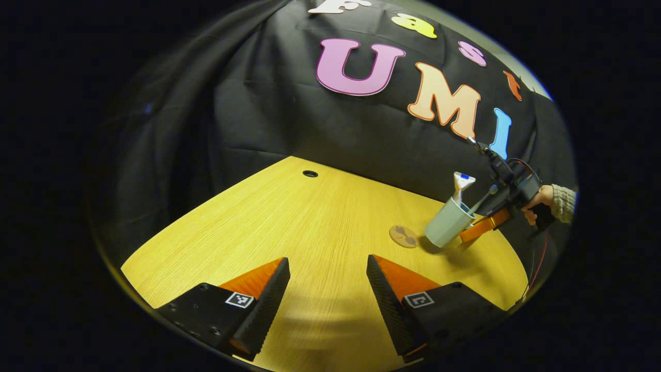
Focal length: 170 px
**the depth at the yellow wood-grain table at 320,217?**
32.9 centimeters

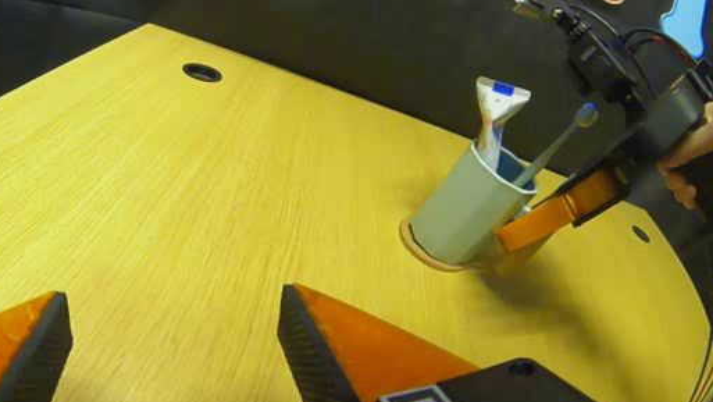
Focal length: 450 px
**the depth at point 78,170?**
27.0 centimeters

